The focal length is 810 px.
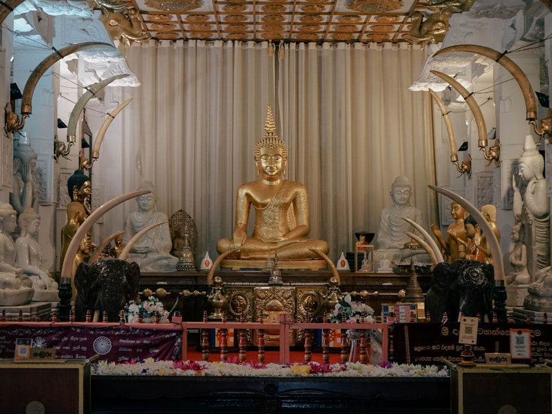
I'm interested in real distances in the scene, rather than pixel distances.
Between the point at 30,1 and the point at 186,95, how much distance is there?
12.5ft

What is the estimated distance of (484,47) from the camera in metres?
8.67

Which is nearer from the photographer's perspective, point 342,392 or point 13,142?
point 342,392

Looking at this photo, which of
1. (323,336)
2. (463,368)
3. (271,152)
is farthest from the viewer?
(271,152)

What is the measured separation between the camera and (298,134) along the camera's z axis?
1177 centimetres

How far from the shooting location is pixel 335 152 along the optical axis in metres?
11.8

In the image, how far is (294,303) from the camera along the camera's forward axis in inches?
313

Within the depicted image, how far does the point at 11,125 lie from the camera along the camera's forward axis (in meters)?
7.74

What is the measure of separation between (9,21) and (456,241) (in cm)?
573

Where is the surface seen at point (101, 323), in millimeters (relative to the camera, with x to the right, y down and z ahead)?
(-1186, 797, 5495)

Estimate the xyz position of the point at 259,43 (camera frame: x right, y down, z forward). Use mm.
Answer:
(-251, -2419, 11953)

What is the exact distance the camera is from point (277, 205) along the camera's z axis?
10539 millimetres

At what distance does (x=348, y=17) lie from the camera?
10765 millimetres

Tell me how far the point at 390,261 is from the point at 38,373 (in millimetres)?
5917

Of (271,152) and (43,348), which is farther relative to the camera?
(271,152)

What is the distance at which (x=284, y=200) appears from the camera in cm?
1053

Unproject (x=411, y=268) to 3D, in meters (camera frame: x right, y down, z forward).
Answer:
(1.46, 0.66, 8.70)

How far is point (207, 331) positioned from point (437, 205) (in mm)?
6566

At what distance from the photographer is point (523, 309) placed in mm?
7061

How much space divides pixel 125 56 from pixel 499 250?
6.96 m

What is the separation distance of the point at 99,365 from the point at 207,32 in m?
7.28

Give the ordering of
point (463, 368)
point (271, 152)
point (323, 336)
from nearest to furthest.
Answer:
point (463, 368) → point (323, 336) → point (271, 152)

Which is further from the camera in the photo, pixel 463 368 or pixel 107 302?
pixel 107 302
